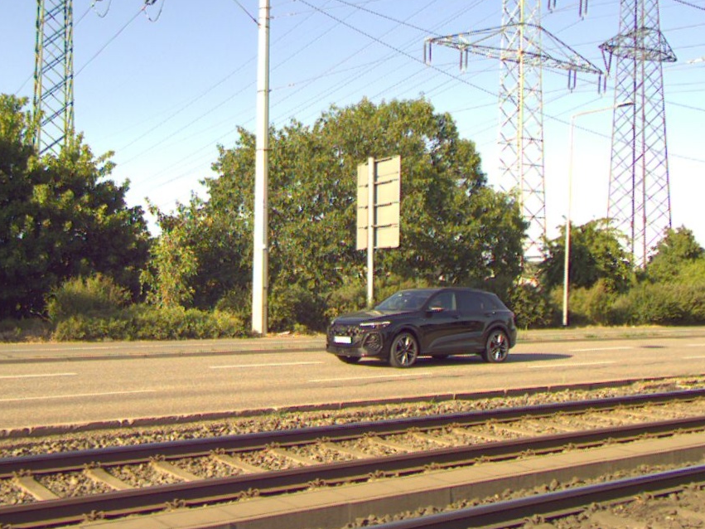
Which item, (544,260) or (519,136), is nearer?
(544,260)

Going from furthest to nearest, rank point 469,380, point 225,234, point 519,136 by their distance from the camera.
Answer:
point 519,136 > point 225,234 > point 469,380

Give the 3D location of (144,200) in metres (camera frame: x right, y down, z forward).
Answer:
(-8.79, -2.65, 33.80)

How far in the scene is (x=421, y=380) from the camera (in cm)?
1347

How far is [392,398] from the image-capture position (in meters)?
10.7

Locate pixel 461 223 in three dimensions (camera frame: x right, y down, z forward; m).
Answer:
(4.72, -1.77, 38.95)

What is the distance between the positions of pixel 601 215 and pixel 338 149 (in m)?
22.2

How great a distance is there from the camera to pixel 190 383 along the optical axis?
12.3 metres

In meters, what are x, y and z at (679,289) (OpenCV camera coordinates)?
(14.87, 1.17, 42.16)

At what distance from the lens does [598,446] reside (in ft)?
26.2

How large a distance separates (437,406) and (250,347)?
11050 millimetres

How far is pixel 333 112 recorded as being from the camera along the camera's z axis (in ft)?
123

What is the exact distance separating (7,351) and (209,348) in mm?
5086

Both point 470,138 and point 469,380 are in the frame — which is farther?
point 470,138

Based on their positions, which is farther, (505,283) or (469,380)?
(505,283)

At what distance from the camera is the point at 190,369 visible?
48.3 feet

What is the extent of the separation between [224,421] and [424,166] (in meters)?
30.9

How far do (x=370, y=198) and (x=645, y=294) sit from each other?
16.3m

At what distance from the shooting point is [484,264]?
4151 centimetres

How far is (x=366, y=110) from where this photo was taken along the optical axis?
4295 cm

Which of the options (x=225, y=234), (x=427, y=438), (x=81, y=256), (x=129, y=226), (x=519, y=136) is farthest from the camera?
(x=519, y=136)

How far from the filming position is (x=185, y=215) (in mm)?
34614

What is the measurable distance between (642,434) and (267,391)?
15.9ft
